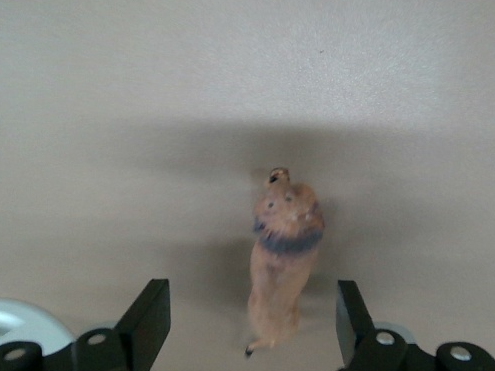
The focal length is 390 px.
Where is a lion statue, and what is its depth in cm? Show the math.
Location: (280, 261)
Edges: (250, 260), (313, 264)
Size in pixels = √((313 - 250)² + (264 - 260)²) = 63 px
Actual size ≈ 2.9 cm
Depth = focal length × actual size / size in pixels = 390 × 2.9 / 63 = 18.0 cm
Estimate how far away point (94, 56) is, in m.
0.227
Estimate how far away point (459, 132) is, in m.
0.222
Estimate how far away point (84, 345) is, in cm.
10.7
